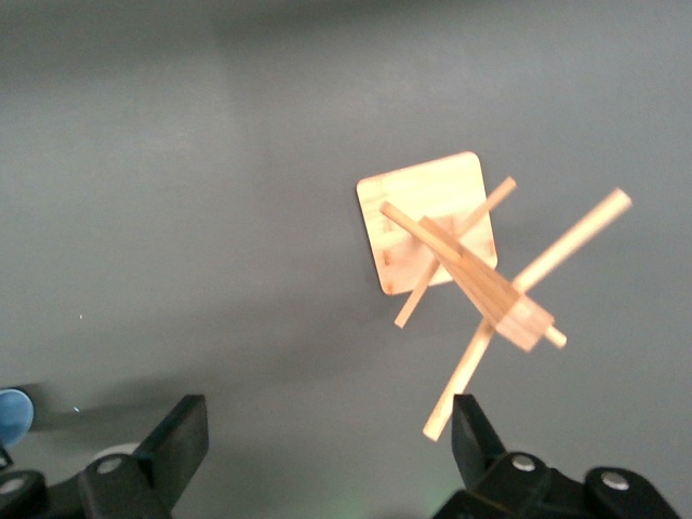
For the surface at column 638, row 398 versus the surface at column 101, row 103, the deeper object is the surface at column 638, row 398.
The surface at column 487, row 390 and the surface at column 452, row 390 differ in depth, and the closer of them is the surface at column 452, row 390.
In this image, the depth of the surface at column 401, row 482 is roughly 657 millimeters.
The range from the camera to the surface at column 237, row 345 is 604 millimeters.
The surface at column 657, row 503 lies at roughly 89 millimeters from the camera.
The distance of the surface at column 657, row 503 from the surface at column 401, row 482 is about 642 millimeters.
